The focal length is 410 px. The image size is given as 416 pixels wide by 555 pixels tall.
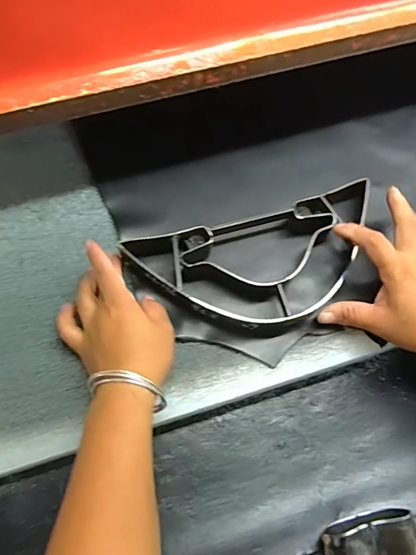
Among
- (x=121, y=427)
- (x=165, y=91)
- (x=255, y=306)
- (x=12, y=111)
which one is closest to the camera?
(x=121, y=427)

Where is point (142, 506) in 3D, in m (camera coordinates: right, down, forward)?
(-0.046, 0.160, 0.286)

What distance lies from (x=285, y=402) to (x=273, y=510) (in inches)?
3.89

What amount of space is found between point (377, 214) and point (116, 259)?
30.4cm

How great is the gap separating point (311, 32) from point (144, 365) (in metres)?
0.336

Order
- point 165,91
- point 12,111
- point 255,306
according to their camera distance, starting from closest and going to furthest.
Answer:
point 12,111 < point 165,91 < point 255,306

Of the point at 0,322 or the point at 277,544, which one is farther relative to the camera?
the point at 0,322

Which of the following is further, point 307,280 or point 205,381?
point 307,280

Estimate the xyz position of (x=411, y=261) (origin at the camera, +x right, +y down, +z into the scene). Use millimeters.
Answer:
(186, -15, 382)

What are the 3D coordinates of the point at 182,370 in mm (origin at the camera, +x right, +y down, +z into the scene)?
(-25, 89, 394)

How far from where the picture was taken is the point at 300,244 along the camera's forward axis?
1.492 ft

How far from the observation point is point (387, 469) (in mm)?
390

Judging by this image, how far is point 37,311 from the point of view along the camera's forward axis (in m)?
0.415

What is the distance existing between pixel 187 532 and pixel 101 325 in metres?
0.202

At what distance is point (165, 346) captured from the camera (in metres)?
0.352

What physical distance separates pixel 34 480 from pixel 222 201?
1.109 feet

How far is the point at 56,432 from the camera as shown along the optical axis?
0.365m

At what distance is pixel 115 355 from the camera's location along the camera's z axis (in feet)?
1.094

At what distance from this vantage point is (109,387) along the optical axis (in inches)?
12.81

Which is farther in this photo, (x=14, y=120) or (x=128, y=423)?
(x=14, y=120)

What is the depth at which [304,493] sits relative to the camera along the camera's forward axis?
1.248 feet

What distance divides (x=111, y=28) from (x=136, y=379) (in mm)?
284

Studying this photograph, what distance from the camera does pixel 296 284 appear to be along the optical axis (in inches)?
17.29
